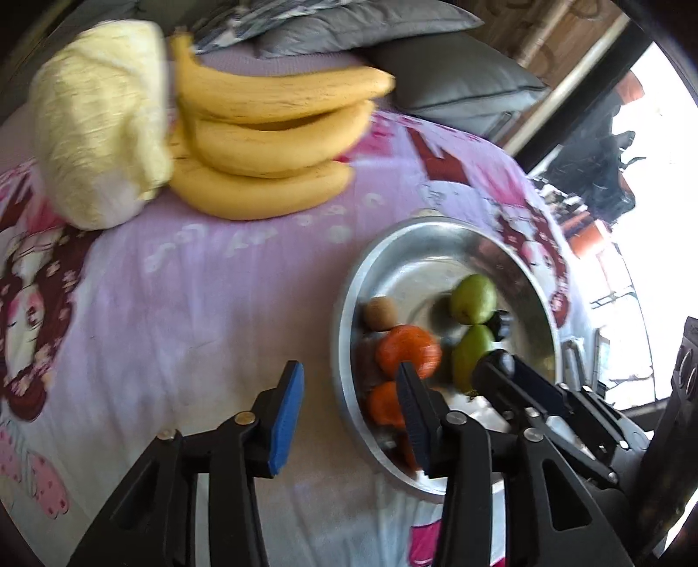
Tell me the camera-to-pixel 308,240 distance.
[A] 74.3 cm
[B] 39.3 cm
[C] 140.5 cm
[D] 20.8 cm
[D] 20.8 cm
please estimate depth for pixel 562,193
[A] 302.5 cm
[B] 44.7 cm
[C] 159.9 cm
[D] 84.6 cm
[D] 84.6 cm
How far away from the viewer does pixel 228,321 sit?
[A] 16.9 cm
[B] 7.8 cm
[A] 16.9 cm
